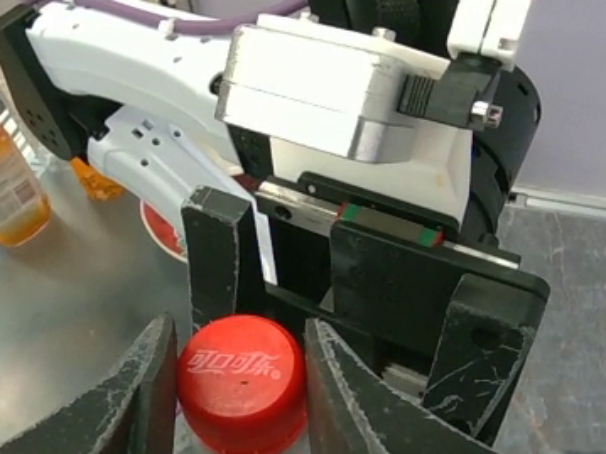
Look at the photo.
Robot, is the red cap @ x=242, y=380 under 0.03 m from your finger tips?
yes
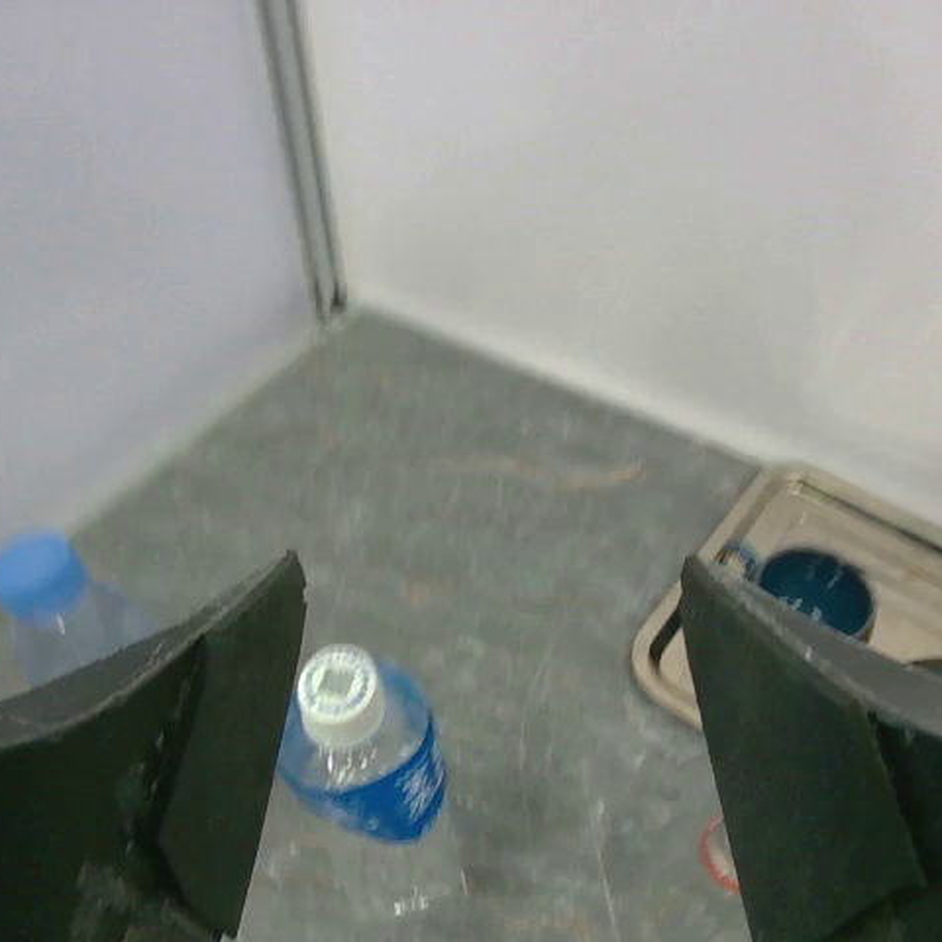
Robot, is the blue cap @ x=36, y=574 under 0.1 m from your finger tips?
no
